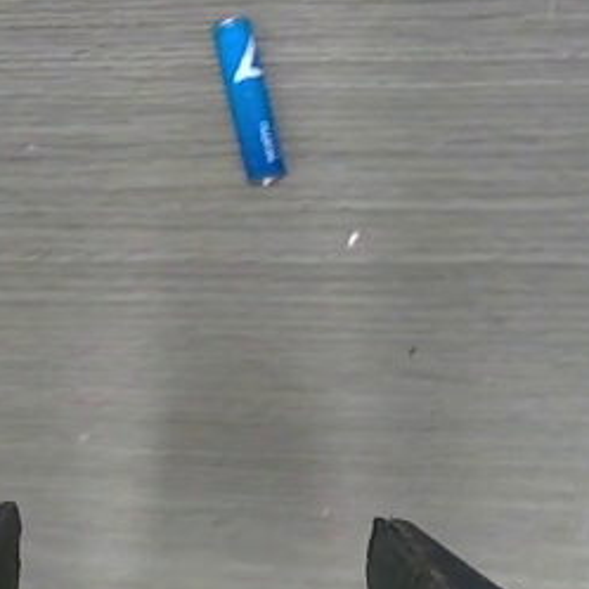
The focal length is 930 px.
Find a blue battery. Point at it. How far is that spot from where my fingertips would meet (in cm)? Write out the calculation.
Where the fingertips would meet: at (189, 537), depth ≈ 14.9 cm
Blue battery: at (242, 76), depth ≈ 23.6 cm
Ahead = object depth - fingertip depth = 23.6 - 14.9 = 8.7 cm
Right of the fingertips ≈ 1.2 cm
Down from the fingertips ≈ -10.7 cm
Total distance = √(ahead² + right² + down²) = √(8.7² + 1.2² + (-10.7)²) = 13.8 cm
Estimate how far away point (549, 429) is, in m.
0.239
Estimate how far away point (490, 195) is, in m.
0.238
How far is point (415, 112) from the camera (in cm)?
24.0
